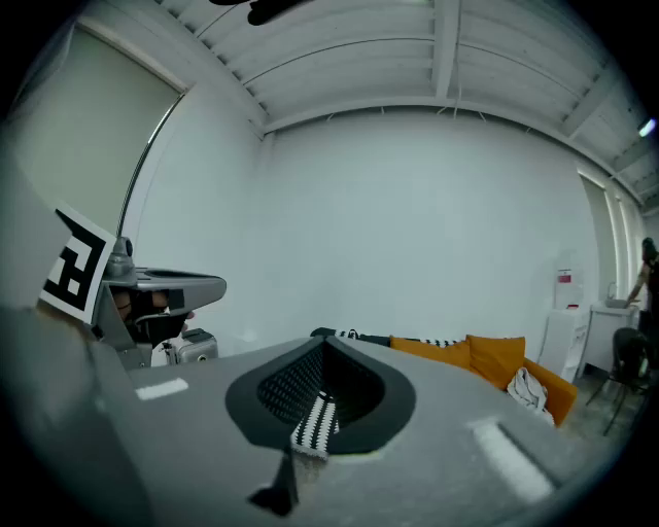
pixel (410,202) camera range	1.004 meters
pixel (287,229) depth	1.268 meters
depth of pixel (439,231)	0.925 meters
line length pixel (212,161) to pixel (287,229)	0.897 meters
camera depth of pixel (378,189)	1.082 meters
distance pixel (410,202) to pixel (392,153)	0.463 meters
